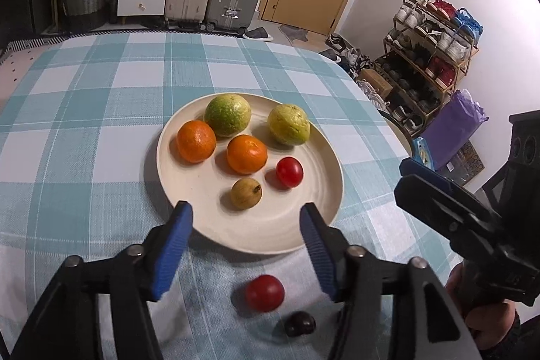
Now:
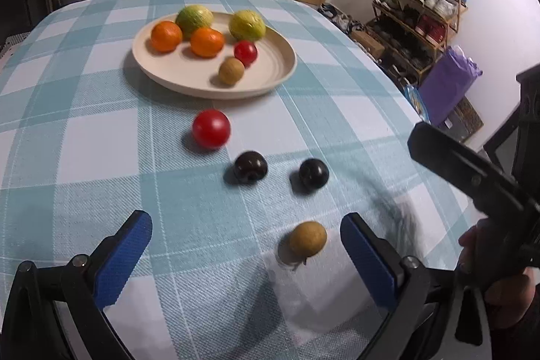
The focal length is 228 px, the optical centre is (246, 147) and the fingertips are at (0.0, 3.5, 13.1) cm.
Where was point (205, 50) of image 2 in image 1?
[243, 167]
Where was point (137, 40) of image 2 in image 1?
[162, 134]
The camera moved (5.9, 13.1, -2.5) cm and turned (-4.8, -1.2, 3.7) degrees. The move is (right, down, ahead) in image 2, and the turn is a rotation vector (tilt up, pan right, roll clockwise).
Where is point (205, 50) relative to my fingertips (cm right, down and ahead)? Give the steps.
In image 1: (243, 167)
Lens distortion: too large to triangulate
Depth ≈ 27.8 cm
Right of the camera ≈ -5.4 cm
Down from the camera ≈ -12.8 cm
From the fingertips = (right, down, depth) - fingertips = (-5.4, -12.8, 27.8) - (0.0, 3.5, 13.1) = (-5.4, -16.3, 14.7) cm
Between the fingers? no
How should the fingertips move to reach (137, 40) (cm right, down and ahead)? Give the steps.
In image 1: (162, 134)
Lens distortion: too large to triangulate
Depth ≈ 25.5 cm
Right of the camera ≈ -14.7 cm
Down from the camera ≈ -14.4 cm
From the fingertips = (right, down, depth) - fingertips = (-14.7, -14.4, 25.5) - (0.0, 3.5, 13.1) = (-14.7, -17.9, 12.4) cm
Between the fingers? no
